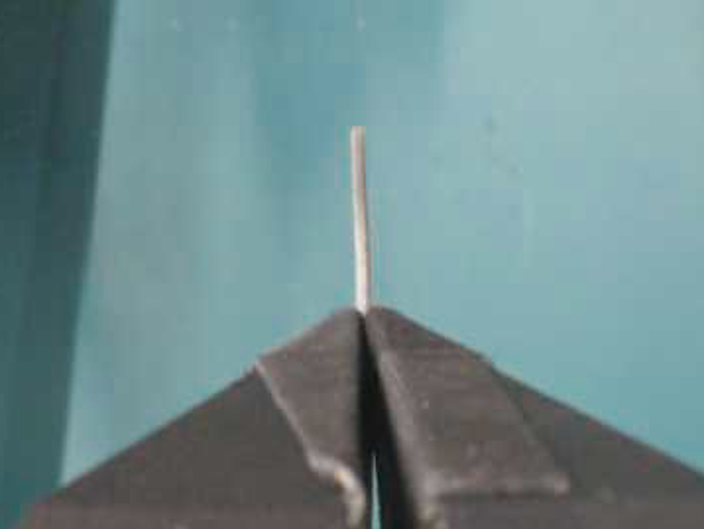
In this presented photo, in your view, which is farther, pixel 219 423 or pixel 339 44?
pixel 339 44

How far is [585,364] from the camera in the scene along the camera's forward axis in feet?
1.002

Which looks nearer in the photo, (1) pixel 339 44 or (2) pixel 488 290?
(2) pixel 488 290

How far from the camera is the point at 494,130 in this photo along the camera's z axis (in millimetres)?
332

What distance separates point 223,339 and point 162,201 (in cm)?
4.1

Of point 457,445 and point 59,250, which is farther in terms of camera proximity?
point 59,250

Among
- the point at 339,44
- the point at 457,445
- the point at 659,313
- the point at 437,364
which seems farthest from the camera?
the point at 339,44

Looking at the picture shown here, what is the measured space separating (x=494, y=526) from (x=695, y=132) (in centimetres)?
26.8

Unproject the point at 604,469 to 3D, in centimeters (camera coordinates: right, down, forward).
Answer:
(1.8, 1.5, 9.1)

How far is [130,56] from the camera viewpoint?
33.9 centimetres

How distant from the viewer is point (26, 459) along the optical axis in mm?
291

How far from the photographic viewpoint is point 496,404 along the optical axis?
0.105m

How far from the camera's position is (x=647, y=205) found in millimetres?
324

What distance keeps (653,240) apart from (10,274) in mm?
159

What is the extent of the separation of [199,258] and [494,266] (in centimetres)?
7.3

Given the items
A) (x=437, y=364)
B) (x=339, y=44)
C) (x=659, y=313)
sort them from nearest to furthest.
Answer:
(x=437, y=364)
(x=659, y=313)
(x=339, y=44)

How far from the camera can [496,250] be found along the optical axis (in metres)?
0.318

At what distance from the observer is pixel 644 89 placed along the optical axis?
1.111 feet

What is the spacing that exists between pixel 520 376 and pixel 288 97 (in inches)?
3.76

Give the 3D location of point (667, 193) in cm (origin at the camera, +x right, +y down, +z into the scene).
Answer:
(8.0, -1.8, 32.6)

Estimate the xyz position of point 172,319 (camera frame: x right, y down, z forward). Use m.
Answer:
(-0.043, 0.013, 0.307)

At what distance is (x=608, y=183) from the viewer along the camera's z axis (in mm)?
327

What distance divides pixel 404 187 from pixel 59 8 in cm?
10.6
